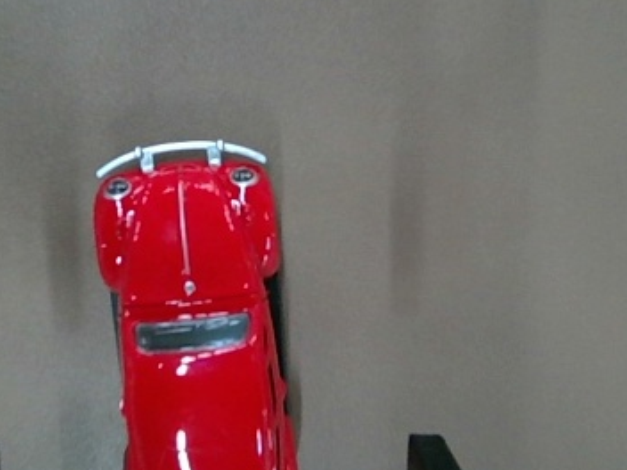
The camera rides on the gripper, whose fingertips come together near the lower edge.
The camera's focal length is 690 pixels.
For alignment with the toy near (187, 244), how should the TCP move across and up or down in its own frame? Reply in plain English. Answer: The sideways and vertical offset from the gripper's axis to the toy near (187, 244) is 5 millimetres left and 49 millimetres up.
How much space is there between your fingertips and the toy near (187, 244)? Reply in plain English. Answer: Straight-line range from the fingertips to the toy near (187, 244): 50 millimetres.
